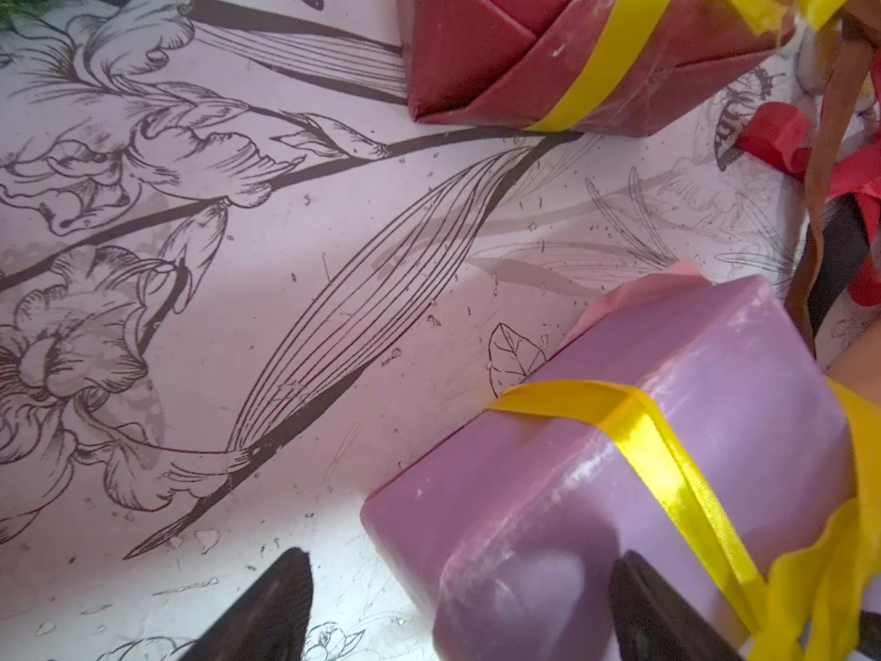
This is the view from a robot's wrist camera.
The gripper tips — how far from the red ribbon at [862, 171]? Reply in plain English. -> Distance from the fingertips to the red ribbon at [862, 171]: 323 mm.
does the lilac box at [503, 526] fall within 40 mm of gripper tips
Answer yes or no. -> Yes
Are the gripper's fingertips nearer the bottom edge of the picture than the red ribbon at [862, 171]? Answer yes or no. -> Yes.
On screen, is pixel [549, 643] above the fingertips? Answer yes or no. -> No.
